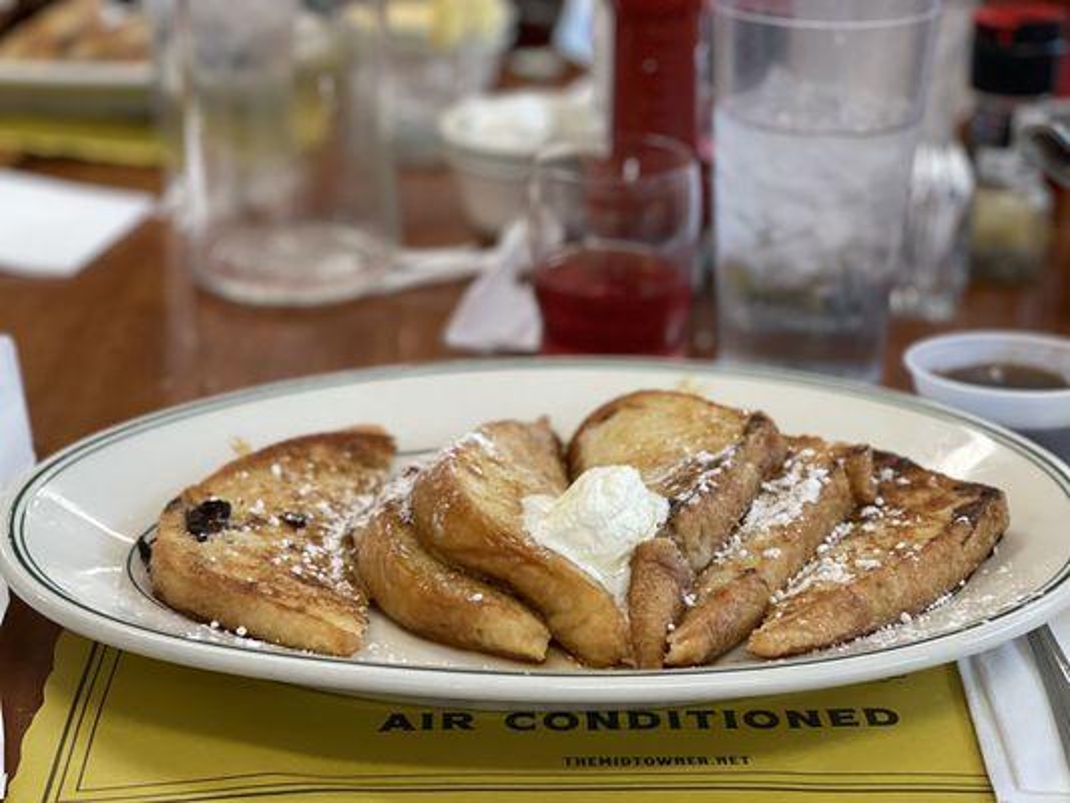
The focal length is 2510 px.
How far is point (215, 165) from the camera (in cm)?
135.0
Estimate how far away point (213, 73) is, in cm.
133.8
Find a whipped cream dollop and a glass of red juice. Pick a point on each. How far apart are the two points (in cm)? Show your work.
Whipped cream dollop: pixel (599, 522), depth ≈ 78.9 cm
Glass of red juice: pixel (615, 245), depth ≈ 109.0 cm
Difference in the image plane ≈ 10.7 cm
Depth difference = 109.0 - 78.9 = 30.1 cm
Distance = √(difference in the image plane² + depth difference²) = √(10.7² + 30.1²) = 31.9 cm
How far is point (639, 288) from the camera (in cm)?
107.9
